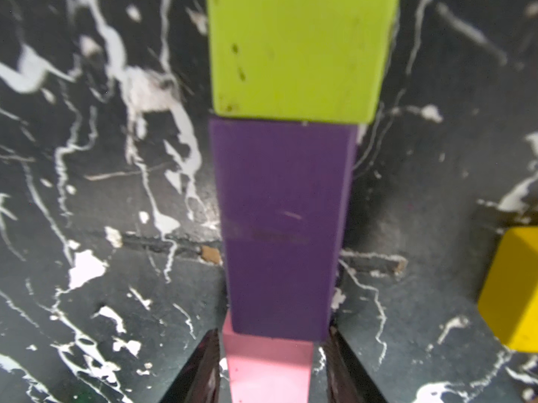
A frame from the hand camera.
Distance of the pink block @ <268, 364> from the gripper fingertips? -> 0.014 m
